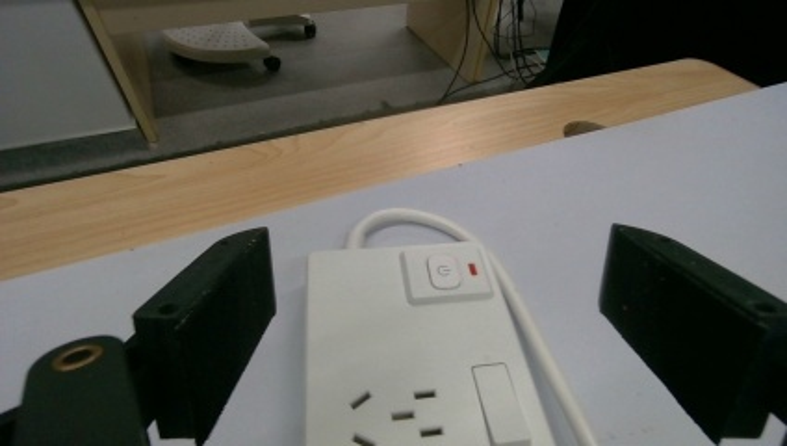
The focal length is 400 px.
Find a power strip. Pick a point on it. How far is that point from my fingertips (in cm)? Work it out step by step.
Where the fingertips would meet: pixel (428, 249), depth ≈ 11.4 cm
Power strip: pixel (418, 380), depth ≈ 14.8 cm
Forward = object depth - fingertip depth = 14.8 - 11.4 = 3.4 cm
Right of the fingertips ≈ -0.1 cm
Down from the fingertips ≈ 5.0 cm
Straight-line distance = √(forward² + right² + down²) = √(3.4² + (-0.1)² + 5.0²) = 6.0 cm
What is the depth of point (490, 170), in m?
0.270
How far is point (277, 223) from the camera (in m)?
0.228
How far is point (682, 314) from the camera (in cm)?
7.6
